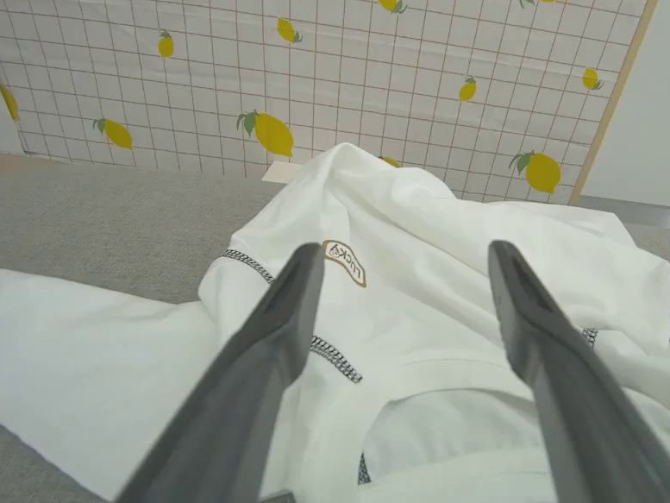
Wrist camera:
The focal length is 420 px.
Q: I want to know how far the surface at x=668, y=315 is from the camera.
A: Approximately 25.7 cm.
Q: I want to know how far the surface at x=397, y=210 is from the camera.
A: Approximately 29.4 cm.
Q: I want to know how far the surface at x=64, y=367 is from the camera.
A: Approximately 22.7 cm.
